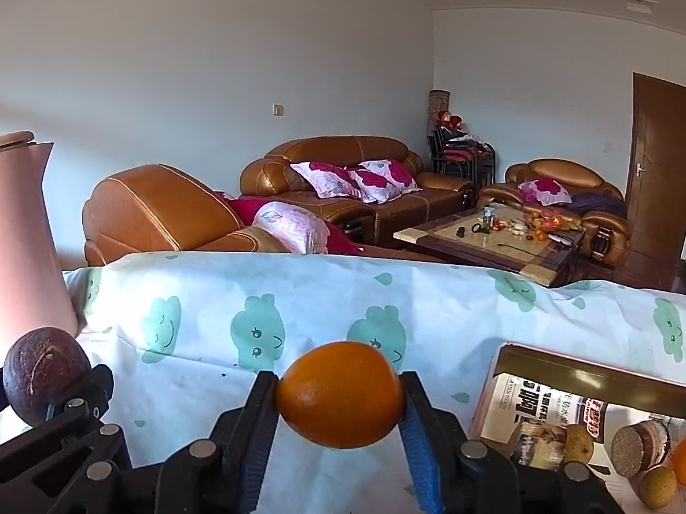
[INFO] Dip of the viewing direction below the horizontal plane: 21°
